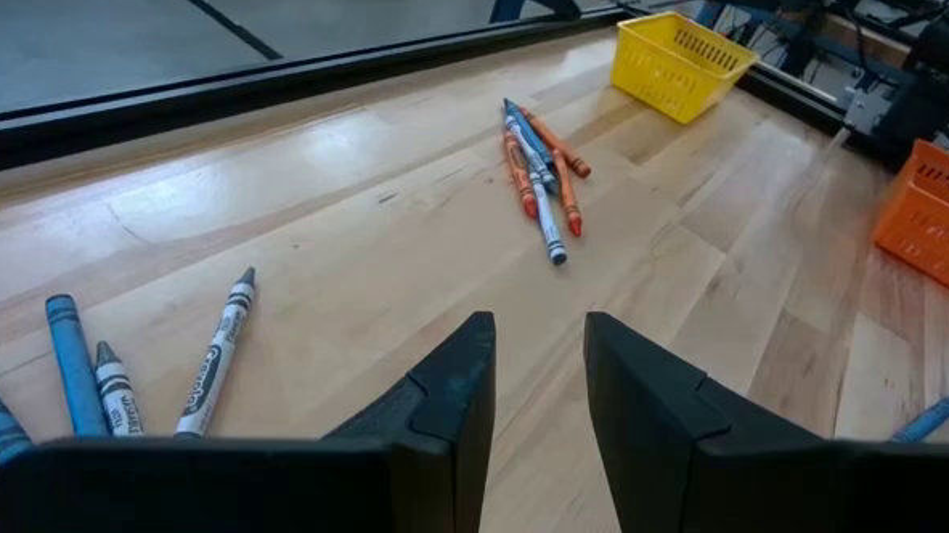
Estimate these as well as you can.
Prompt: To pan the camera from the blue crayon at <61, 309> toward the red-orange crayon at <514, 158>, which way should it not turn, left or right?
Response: left

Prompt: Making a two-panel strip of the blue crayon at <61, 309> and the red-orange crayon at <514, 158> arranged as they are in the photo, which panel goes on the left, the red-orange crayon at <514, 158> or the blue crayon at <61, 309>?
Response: the blue crayon

